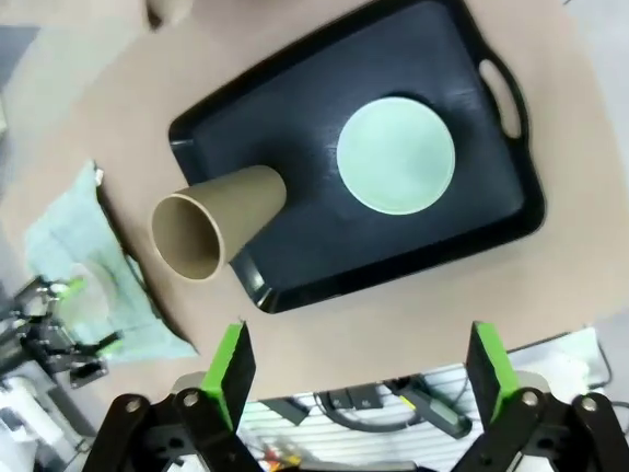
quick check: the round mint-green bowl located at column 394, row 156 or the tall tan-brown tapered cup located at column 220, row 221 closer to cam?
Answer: tall tan-brown tapered cup
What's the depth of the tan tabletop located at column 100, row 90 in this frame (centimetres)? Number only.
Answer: 50
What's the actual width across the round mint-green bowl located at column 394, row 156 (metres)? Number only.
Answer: 0.11
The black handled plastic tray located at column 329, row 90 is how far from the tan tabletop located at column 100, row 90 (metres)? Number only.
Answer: 0.38
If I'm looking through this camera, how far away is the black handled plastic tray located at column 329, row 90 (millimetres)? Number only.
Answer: 422
